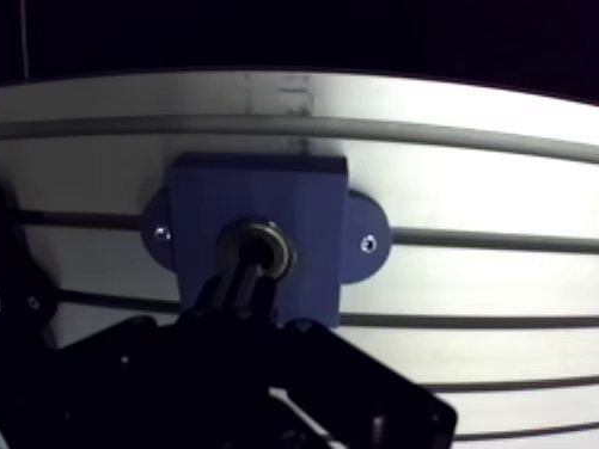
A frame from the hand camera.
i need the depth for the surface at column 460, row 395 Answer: 10.1 in
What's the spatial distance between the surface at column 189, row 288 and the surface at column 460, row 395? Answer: 6.9 in
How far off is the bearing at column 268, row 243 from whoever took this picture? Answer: 7.4 in
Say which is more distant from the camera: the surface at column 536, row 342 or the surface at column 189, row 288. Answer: The surface at column 536, row 342
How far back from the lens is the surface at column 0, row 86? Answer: 7.7 in
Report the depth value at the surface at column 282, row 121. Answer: 7.9 in
